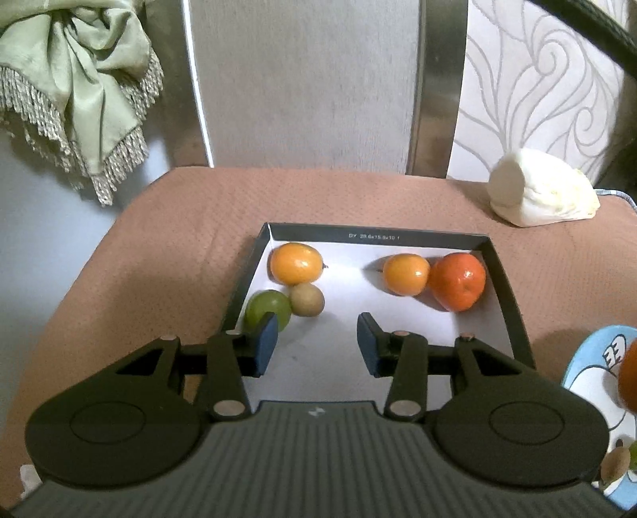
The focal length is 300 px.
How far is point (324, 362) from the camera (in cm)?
17.5
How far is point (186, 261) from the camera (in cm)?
24.8
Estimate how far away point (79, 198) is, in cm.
37.8
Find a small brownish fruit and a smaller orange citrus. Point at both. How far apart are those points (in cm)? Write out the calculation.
Small brownish fruit: pixel (306, 299), depth ~ 19.4 cm
Smaller orange citrus: pixel (405, 274), depth ~ 19.5 cm
Offset in the image plane ~ 6.8 cm
Depth offset = 19.5 - 19.4 = 0.1 cm
Total distance = sqrt(offset in the image plane**2 + depth offset**2) = sqrt(6.8**2 + 0.1**2) = 6.8 cm
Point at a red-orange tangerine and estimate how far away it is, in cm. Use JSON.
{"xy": [459, 281], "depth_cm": 17.8}
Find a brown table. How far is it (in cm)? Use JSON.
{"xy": [167, 247], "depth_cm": 26.3}
